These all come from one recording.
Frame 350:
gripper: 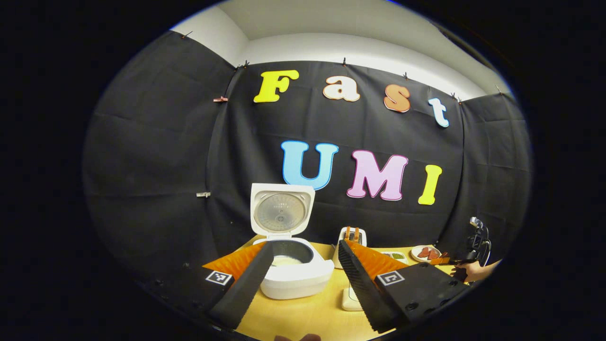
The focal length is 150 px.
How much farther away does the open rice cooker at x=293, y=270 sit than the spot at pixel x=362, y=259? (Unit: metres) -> 0.239
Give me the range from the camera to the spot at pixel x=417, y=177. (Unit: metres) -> 0.714
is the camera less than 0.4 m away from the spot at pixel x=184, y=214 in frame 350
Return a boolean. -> False
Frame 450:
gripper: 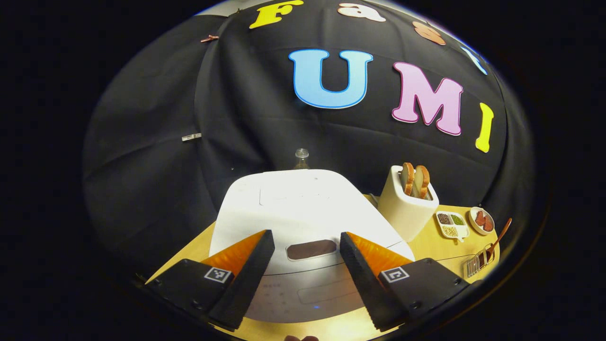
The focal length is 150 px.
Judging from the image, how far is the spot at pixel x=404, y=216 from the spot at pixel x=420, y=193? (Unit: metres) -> 0.079
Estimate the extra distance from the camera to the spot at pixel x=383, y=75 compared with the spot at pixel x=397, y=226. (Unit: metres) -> 0.072
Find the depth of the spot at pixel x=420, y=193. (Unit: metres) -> 0.296
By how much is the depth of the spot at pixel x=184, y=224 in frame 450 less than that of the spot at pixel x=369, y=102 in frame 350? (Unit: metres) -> 0.172
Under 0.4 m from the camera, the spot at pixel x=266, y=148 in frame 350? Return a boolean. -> False
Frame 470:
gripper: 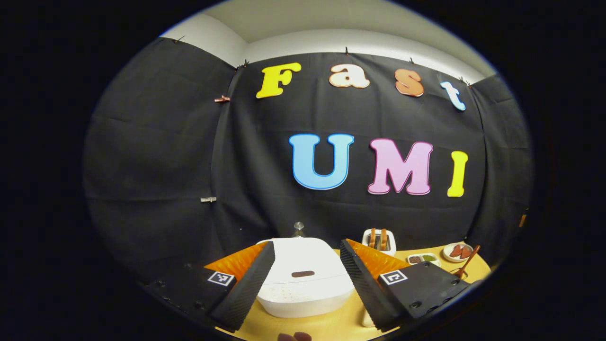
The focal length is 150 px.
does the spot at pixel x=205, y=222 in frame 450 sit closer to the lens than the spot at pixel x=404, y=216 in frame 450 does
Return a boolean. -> False
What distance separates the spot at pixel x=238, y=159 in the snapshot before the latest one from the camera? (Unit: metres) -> 0.703
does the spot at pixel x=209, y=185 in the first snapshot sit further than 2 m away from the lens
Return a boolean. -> False
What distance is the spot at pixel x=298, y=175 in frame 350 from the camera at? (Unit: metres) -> 0.851
